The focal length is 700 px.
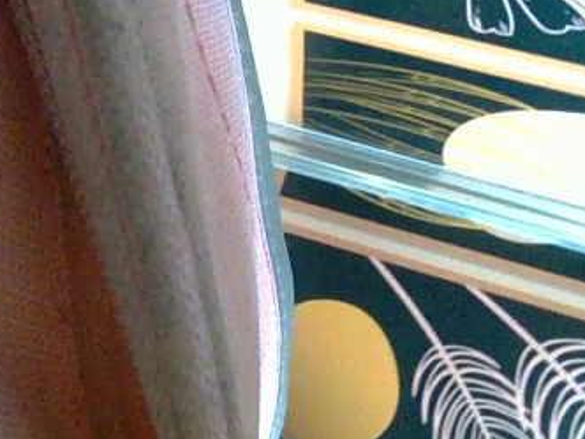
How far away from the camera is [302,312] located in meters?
0.836

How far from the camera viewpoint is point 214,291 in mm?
73

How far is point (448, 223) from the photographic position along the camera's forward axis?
870 mm

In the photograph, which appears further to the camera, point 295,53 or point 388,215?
point 388,215

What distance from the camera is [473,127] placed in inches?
29.36

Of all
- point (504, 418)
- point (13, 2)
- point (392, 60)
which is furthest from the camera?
point (504, 418)

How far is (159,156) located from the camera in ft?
0.227

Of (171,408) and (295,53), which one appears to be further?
(295,53)

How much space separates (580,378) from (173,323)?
2.736ft

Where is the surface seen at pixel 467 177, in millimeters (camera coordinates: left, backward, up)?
(-201, -852, 48)

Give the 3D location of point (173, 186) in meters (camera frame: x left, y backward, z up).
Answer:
(0.012, -0.070, 0.003)

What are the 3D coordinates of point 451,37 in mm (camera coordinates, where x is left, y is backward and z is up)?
(-132, -616, 152)

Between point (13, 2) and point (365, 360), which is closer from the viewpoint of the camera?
point (13, 2)

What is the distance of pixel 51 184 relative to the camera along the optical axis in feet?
0.257

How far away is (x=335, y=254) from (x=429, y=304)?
122 mm

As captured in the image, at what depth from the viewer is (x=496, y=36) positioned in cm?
59.8

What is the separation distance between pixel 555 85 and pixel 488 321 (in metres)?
0.306

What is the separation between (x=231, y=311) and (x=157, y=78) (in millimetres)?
26

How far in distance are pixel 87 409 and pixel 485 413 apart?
783 millimetres

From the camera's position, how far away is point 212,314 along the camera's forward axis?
2.85 inches

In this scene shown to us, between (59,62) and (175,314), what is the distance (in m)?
0.028

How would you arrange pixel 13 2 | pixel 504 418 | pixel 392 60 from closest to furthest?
1. pixel 13 2
2. pixel 392 60
3. pixel 504 418

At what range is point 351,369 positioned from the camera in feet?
2.685
